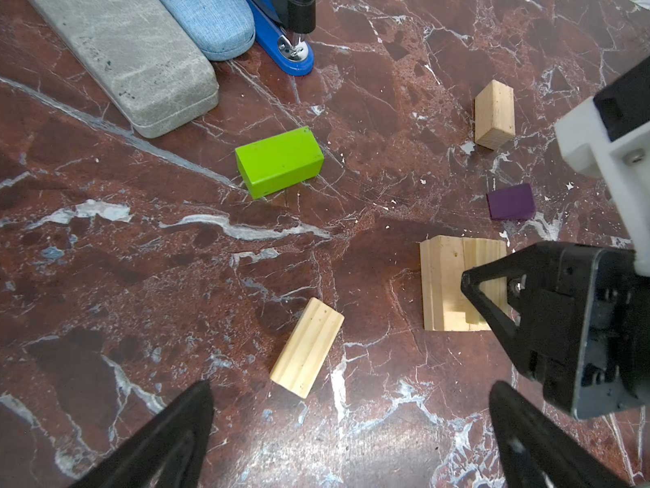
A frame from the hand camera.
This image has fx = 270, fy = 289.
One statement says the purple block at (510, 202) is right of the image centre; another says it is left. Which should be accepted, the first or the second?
The first.
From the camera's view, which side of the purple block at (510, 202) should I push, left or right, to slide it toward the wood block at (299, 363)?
Right.
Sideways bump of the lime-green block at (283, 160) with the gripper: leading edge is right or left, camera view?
Left.
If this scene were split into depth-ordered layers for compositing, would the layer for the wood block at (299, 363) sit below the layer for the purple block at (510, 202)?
No.
